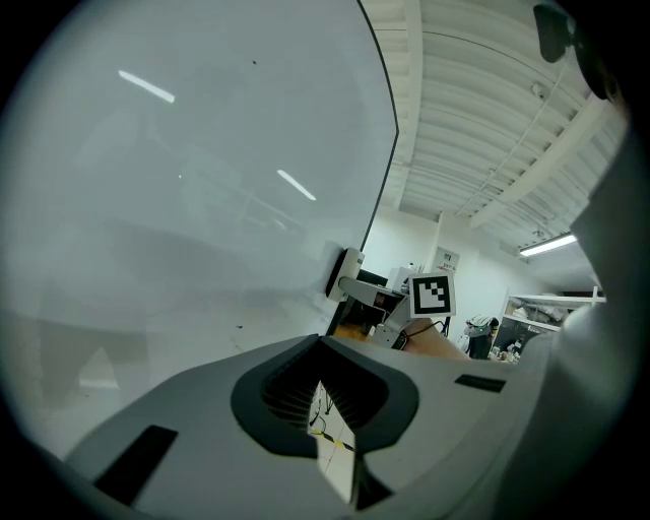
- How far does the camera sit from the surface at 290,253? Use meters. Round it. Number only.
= 0.20
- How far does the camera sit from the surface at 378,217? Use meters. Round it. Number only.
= 3.28
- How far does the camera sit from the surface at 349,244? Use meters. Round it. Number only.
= 0.37
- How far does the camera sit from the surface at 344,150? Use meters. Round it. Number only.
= 0.23
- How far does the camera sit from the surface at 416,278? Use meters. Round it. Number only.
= 0.21
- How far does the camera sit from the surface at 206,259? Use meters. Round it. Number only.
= 0.11
